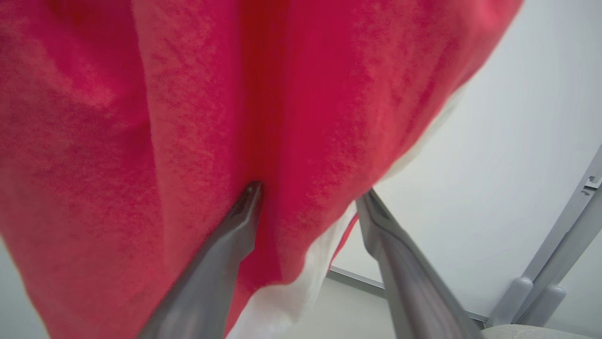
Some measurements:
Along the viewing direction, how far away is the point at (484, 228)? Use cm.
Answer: 51.0 cm
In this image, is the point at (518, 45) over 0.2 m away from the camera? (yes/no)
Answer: Yes
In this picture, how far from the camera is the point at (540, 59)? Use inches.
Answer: 14.9 in
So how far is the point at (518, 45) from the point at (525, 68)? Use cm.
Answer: 4.2 cm
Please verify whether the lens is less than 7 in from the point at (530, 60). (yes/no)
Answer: No
